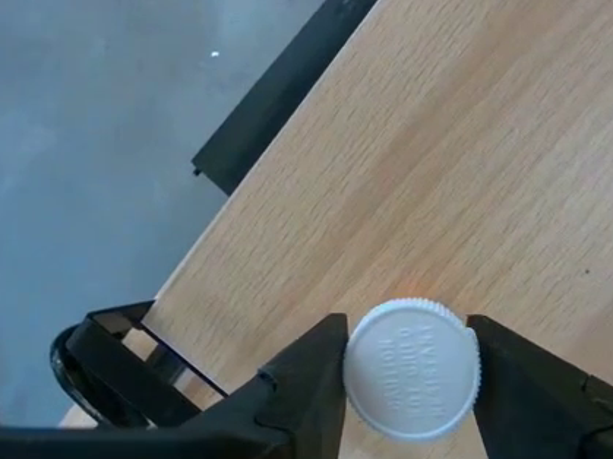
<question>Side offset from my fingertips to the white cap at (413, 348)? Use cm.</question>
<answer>0.2 centimetres left</answer>
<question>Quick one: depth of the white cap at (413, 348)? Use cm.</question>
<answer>8.9 centimetres</answer>
